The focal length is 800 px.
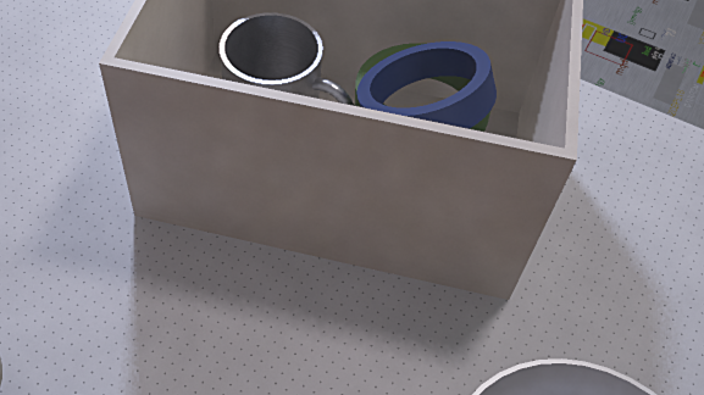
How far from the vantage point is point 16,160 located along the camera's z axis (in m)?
0.656

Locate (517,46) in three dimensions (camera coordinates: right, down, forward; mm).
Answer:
(137, -125, 669)

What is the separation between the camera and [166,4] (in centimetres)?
57.7

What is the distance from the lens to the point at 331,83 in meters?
0.607

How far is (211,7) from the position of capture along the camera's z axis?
0.697m

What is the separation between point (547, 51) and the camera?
2.089ft

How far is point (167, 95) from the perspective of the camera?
0.508 metres

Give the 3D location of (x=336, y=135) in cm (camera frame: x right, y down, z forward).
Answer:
(-1.0, -3.9, 50.6)

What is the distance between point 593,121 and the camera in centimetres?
73.4

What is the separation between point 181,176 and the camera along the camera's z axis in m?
0.576

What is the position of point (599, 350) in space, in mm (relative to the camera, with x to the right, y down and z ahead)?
(180, 111, 599)

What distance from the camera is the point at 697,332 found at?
615 millimetres
